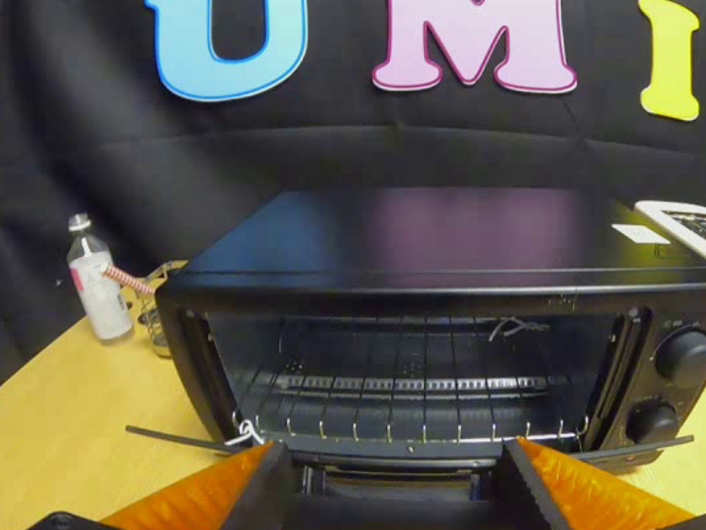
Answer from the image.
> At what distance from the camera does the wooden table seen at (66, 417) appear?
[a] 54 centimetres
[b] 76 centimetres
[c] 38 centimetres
c
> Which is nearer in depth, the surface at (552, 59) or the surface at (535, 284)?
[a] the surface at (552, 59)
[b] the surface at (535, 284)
b
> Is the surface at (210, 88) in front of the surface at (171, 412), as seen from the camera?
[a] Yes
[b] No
b
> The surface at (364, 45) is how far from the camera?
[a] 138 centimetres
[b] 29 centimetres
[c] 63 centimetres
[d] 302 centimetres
c
